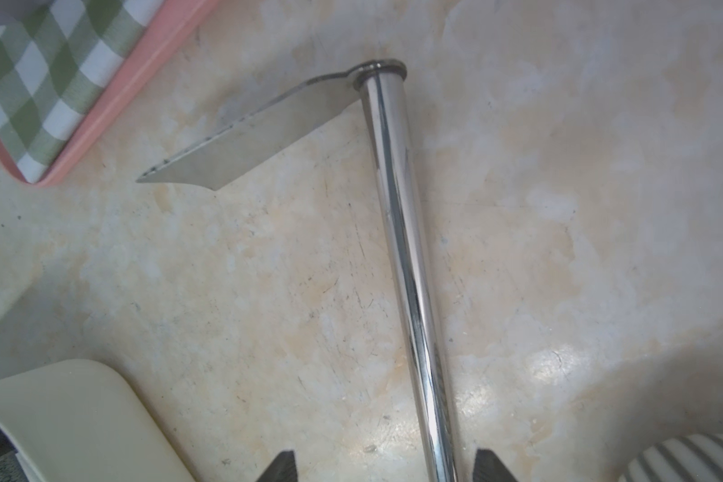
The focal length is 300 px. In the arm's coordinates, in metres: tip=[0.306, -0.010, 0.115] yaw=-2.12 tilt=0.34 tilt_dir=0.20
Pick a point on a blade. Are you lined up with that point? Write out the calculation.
Blade: at (216, 160)
Spot straight below the gripper: (423, 345)
Error right in the picture ≈ -0.118 m
Error up in the picture ≈ 0.094 m
Picture right, in the arm's axes = (cos(yaw), sin(yaw)) = (cos(-2.12), sin(-2.12)) = (-0.522, -0.853)
Picture up, in the arm's axes = (-sin(yaw), cos(yaw)) = (0.853, -0.522)
Move = error right · picture right + error up · picture up = -0.118 · (-0.522, -0.853) + 0.094 · (0.853, -0.522) = (0.142, 0.052) m
New position = tip + move = (0.306, -0.010) + (0.142, 0.052) = (0.448, 0.042) m
Distance to move = √(0.142² + 0.052²) = 0.151 m
Lined up (within 0.02 m)? 0.151 ≥ 0.02, so no
